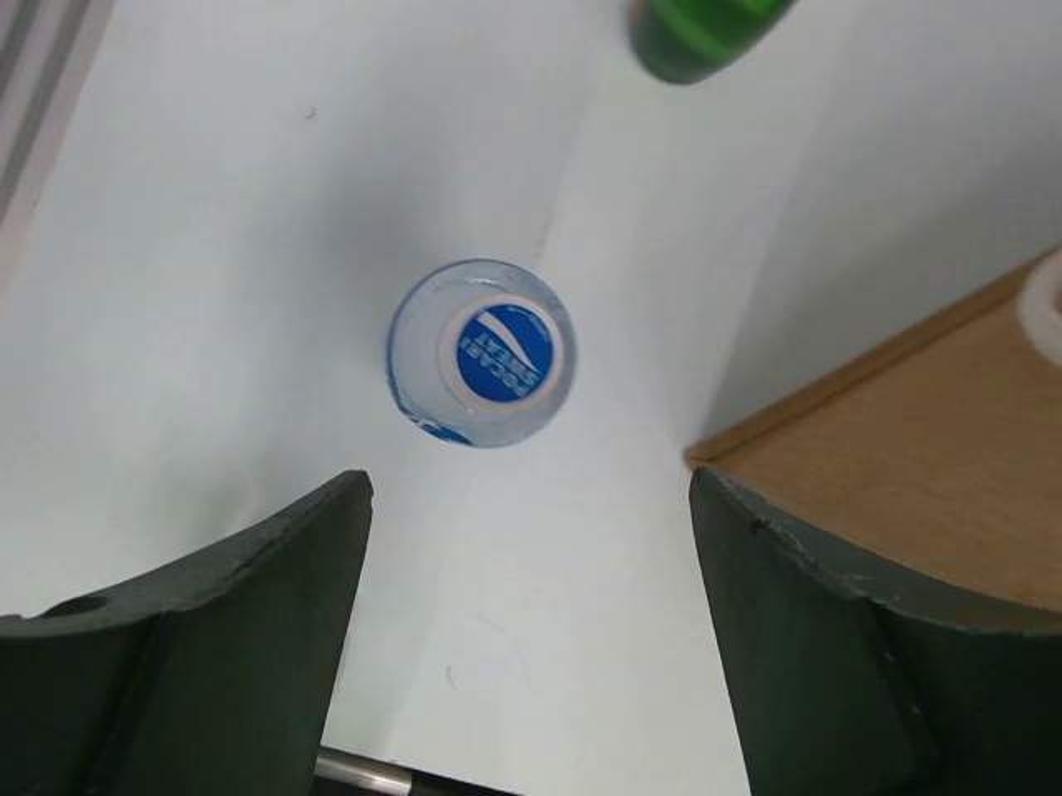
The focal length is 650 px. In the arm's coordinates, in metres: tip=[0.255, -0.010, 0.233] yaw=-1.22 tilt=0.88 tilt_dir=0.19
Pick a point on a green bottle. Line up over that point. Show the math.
Green bottle: pixel (684, 40)
Spot straight below the gripper: (459, 429)
Error right in the picture ≈ 0.109 m
Error up in the picture ≈ 0.196 m
Picture right, in the arm's axes = (cos(yaw), sin(yaw)) = (cos(-1.22), sin(-1.22)) = (0.344, -0.939)
Picture up, in the arm's axes = (-sin(yaw), cos(yaw)) = (0.939, 0.344)
Move = error right * picture right + error up * picture up = 0.109 * (0.344, -0.939) + 0.196 * (0.939, 0.344) = (0.222, -0.035) m
New position = tip + move = (0.255, -0.010) + (0.222, -0.035) = (0.477, -0.045) m
Length of the move = sqrt(0.222^2 + (-0.035)^2) = 0.225 m
Already lined up (within 0.02 m)? 0.225 >= 0.02, so no
